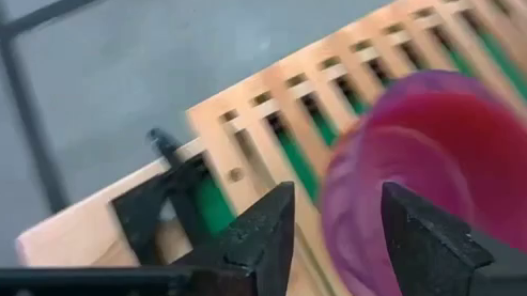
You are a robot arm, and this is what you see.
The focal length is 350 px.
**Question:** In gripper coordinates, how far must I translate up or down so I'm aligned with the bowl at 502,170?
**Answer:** The TCP, moving up or down in the gripper's frame to center on the bowl at 502,170, needs to go 2.4 centimeters down.

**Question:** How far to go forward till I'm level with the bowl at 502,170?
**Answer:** 7.0 centimeters from the fingertips.

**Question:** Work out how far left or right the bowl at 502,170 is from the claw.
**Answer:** Roughly 9.3 centimeters to the right for the bowl at 502,170.

